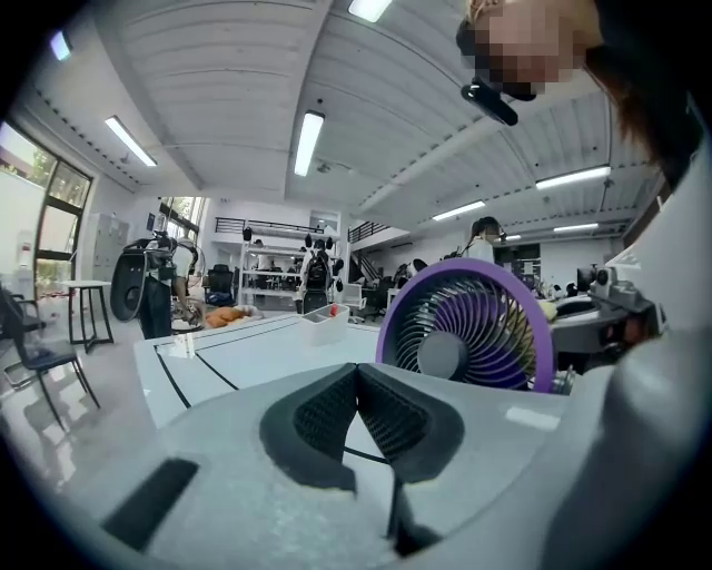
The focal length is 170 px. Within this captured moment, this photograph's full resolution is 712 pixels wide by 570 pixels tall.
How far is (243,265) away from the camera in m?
2.64

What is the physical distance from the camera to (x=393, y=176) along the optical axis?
9.033ft

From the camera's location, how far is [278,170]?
2.50 m

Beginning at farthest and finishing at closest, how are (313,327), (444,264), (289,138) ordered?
(289,138)
(313,327)
(444,264)

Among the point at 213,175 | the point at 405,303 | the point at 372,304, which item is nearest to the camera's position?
the point at 405,303

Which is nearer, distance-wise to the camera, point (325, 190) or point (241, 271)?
point (241, 271)

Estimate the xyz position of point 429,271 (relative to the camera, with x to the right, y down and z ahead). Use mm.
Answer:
(62, -8, 135)

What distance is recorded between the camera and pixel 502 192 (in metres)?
2.50

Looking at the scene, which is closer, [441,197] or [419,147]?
[419,147]

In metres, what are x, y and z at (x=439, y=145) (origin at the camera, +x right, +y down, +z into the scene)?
(1.168, -1.891, 1.831)

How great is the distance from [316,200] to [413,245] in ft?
10.26

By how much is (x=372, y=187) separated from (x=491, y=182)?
7.610 ft

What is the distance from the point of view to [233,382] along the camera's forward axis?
20.9 centimetres

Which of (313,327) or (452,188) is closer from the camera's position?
(313,327)

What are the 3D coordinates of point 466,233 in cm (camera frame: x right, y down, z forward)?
(298.7, -127.1, 399.3)

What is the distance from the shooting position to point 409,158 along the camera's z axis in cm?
223.9

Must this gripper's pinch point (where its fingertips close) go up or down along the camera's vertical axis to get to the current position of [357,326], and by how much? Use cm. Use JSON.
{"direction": "down", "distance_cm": 11.8}

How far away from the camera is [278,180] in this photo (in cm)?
280.2

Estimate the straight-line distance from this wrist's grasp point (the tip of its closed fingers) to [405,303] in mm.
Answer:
71

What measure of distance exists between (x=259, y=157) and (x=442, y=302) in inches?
127.41

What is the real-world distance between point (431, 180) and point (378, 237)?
8.707 feet

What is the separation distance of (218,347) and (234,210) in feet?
23.12

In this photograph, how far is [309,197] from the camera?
11.784ft

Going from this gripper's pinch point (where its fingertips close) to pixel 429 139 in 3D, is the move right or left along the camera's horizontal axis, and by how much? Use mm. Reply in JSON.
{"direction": "right", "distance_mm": 992}

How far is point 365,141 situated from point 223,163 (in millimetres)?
2422

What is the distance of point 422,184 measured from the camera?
2.87 metres

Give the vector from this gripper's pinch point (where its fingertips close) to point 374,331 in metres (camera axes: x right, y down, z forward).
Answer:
(0.054, 0.125, 0.458)
